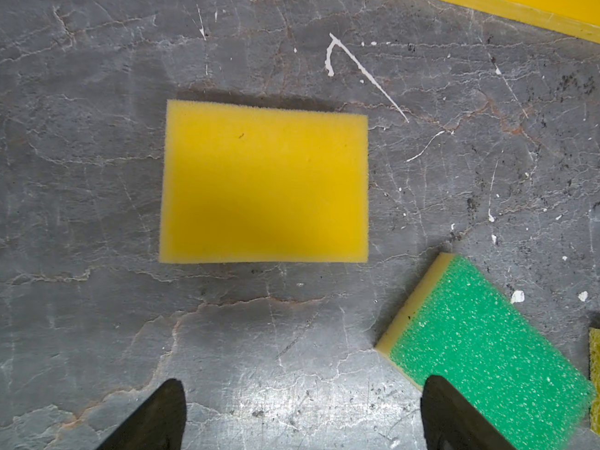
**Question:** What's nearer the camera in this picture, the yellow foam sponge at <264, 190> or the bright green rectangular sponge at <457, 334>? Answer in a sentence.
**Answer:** Between the yellow foam sponge at <264, 190> and the bright green rectangular sponge at <457, 334>, the one that comes first in depth is the yellow foam sponge.

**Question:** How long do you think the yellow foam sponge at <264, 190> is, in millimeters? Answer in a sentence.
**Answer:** In real life, the yellow foam sponge at <264, 190> is about 97 millimeters long.

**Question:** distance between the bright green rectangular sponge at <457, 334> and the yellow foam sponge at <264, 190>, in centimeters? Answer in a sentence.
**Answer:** The bright green rectangular sponge at <457, 334> and the yellow foam sponge at <264, 190> are 12.8 centimeters apart.

